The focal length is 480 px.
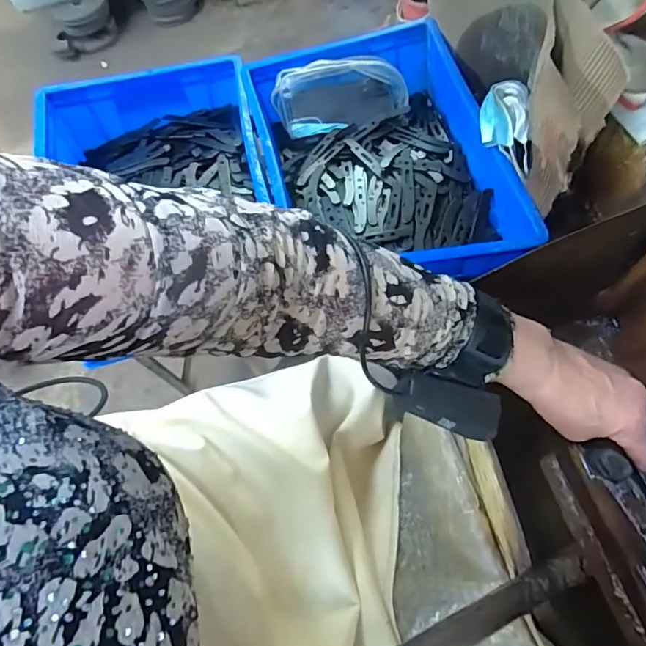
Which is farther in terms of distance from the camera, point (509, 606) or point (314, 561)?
point (314, 561)

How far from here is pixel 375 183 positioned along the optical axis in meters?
0.684

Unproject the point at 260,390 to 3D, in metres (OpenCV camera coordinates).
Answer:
(-0.072, 0.078, 0.593)

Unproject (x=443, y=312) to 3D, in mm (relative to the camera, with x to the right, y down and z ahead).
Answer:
(79, -8, 304)

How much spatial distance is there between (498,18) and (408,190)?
23.5 cm

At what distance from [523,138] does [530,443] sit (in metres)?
0.369

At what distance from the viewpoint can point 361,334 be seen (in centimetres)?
29.4

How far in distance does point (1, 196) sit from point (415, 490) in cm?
48.2

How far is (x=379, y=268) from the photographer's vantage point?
0.937ft

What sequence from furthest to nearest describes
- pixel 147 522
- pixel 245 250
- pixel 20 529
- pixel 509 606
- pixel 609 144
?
pixel 609 144
pixel 509 606
pixel 245 250
pixel 147 522
pixel 20 529

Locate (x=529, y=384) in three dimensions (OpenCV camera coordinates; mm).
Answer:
(156, 45, 354)

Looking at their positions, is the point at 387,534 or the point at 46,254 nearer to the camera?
the point at 46,254

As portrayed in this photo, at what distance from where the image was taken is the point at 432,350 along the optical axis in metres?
0.317

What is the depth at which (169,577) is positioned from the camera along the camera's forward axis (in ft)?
0.680

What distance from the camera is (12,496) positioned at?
176 millimetres

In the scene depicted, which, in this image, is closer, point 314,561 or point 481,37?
point 314,561

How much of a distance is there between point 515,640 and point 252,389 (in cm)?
35.7

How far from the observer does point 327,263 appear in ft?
0.881

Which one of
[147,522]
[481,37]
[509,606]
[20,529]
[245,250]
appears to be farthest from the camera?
[481,37]

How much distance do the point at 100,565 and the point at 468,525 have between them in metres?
0.353

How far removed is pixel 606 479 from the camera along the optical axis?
0.366 m

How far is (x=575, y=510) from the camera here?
35.5 cm

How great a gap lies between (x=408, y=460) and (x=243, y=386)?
0.215 meters
